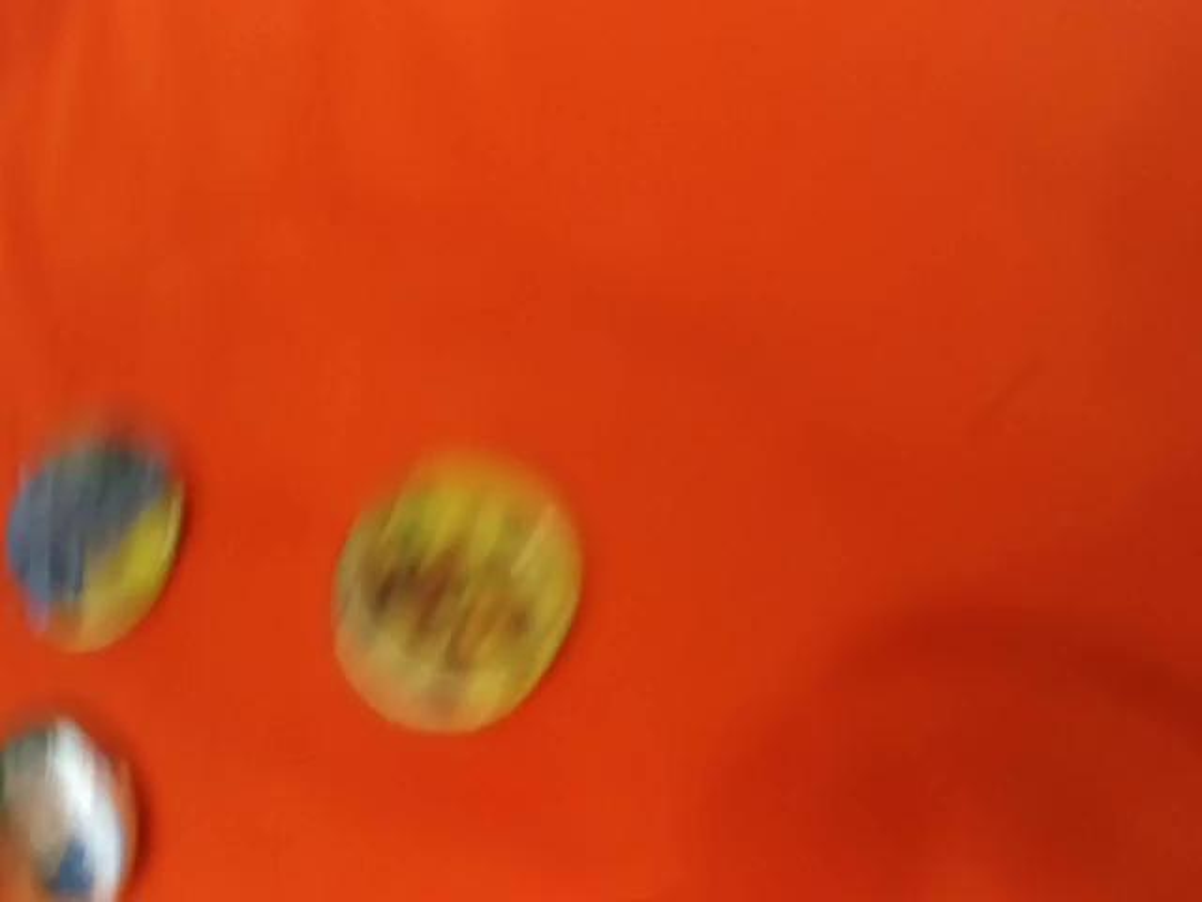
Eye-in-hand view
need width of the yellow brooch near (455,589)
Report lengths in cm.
4.2 cm.
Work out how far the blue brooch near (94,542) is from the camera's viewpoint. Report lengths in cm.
17.2 cm.
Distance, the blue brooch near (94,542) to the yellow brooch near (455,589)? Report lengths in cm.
7.5 cm.
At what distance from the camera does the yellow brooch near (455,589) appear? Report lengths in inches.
6.2 in.
